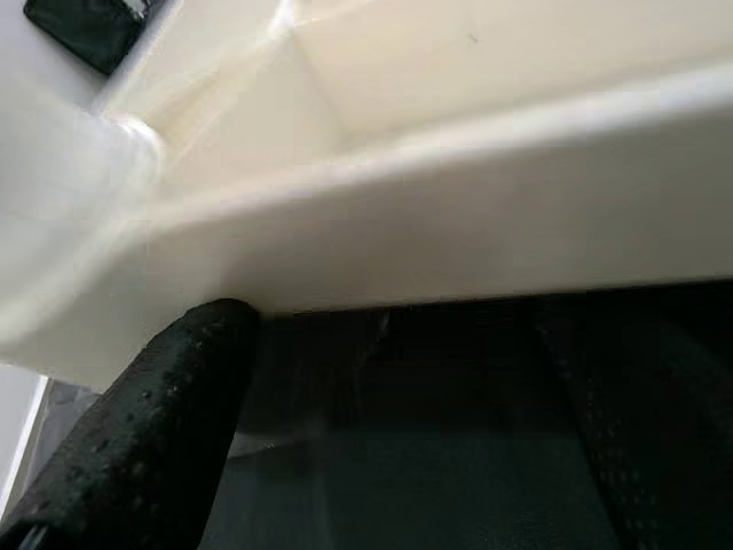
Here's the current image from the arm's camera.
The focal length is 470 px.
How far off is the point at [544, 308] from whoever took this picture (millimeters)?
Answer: About 84 mm
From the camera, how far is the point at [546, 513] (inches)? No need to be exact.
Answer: About 3 in
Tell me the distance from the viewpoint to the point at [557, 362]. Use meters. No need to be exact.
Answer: About 0.08 m
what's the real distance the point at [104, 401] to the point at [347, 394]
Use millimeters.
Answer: About 60 mm
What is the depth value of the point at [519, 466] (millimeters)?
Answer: About 85 mm
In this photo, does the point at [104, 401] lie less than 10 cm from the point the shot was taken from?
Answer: Yes
